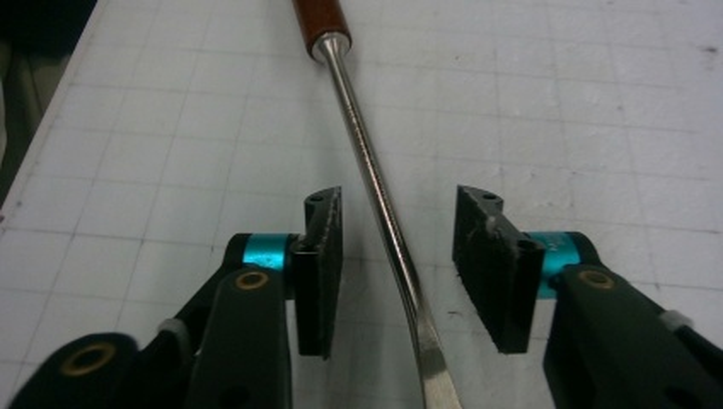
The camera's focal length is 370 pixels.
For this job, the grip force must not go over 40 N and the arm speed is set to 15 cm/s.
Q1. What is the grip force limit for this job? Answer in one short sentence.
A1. The grip force limit is 40 N.

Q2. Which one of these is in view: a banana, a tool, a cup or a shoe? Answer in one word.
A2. Tool

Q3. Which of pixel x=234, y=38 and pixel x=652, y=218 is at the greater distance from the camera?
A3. pixel x=234, y=38

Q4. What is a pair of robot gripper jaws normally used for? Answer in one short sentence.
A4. They are used to grasp and hold objects.

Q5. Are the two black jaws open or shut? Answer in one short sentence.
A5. The two black jaws are open.

